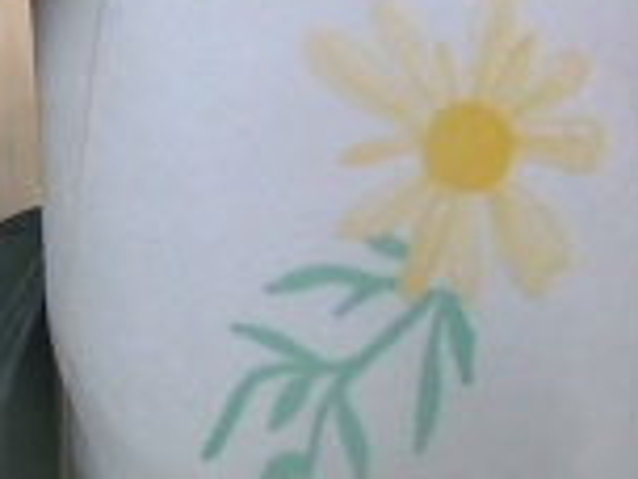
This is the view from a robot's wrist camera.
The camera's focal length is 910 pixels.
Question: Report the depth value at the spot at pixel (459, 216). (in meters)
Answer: Roughly 0.059 m.

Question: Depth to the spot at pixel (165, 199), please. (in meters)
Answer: 0.059 m from the camera.

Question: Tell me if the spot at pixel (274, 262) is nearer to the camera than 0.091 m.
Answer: yes

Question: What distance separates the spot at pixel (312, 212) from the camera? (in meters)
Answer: Depth: 0.058 m.

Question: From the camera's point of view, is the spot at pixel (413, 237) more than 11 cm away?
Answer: no

